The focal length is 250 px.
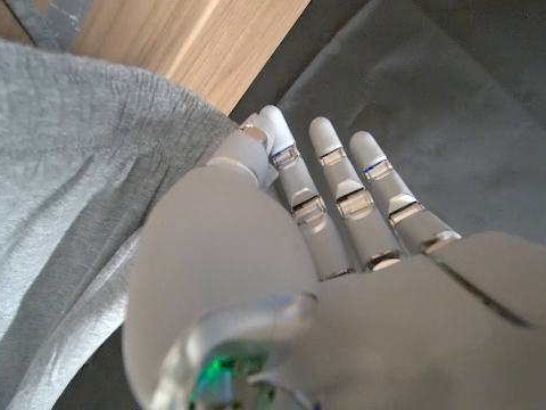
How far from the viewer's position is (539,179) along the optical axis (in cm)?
32.6

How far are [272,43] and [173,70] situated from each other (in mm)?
178

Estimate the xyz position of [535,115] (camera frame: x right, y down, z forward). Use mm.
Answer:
(320, -99, 321)

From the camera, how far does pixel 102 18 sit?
152 millimetres

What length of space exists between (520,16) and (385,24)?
0.491ft

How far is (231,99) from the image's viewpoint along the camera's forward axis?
362mm

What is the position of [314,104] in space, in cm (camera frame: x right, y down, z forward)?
(5.9, -13.1, 36.8)

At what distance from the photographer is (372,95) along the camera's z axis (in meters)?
0.353

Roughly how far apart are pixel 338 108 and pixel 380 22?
11.0cm

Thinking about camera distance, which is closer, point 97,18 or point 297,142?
point 97,18

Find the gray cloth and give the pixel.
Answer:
(16,205)

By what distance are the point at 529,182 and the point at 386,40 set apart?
0.810 ft

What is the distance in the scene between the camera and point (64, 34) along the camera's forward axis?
0.137 metres

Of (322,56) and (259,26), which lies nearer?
(259,26)

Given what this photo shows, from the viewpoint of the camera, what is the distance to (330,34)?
14.10 inches

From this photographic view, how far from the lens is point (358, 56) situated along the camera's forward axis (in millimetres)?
353

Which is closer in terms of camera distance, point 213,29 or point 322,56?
point 213,29

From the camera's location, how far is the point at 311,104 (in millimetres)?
369
